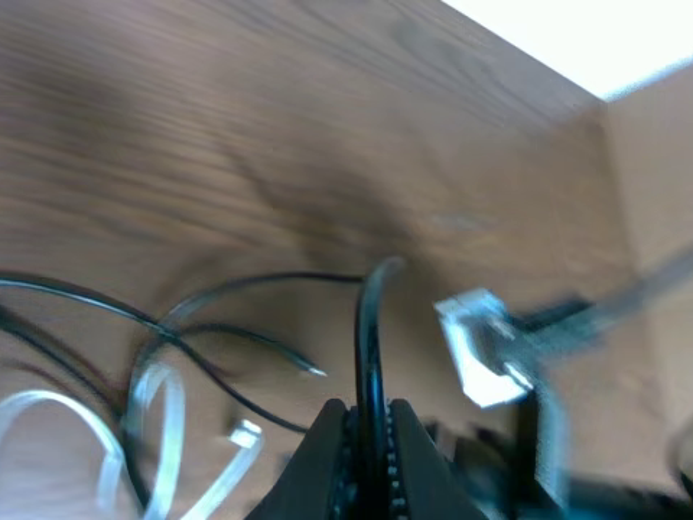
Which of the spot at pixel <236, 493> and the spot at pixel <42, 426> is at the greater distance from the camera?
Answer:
The spot at pixel <236, 493>
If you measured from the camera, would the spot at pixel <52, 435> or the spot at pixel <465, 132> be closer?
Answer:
The spot at pixel <52, 435>
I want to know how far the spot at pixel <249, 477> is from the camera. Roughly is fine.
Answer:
About 32 cm
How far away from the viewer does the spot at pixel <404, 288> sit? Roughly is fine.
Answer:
About 45 cm
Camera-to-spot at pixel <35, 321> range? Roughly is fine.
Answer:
About 26 cm
